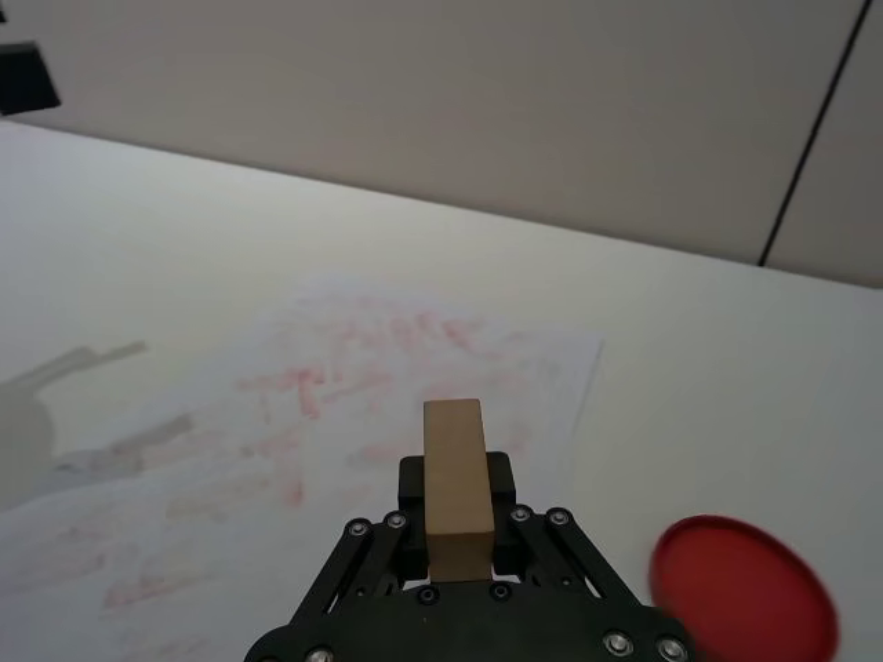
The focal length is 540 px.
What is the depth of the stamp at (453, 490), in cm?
14.3
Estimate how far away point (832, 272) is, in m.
0.450
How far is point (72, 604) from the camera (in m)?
0.195
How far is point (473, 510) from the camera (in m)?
0.141
